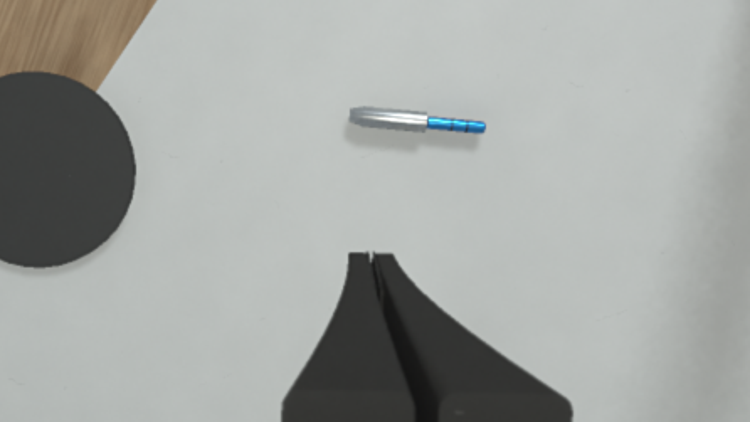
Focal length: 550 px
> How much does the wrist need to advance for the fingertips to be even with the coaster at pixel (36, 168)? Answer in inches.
Approximately 4.9 inches.
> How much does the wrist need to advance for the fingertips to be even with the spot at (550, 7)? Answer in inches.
Approximately 5.1 inches.
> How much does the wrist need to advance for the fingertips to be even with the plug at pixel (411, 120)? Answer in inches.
Approximately 4.7 inches.
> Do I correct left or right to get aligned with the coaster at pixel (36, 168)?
I'd say left.
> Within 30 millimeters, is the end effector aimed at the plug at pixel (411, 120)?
No.
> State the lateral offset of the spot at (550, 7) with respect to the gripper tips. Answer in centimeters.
For the spot at (550, 7): 9.9 centimeters right.
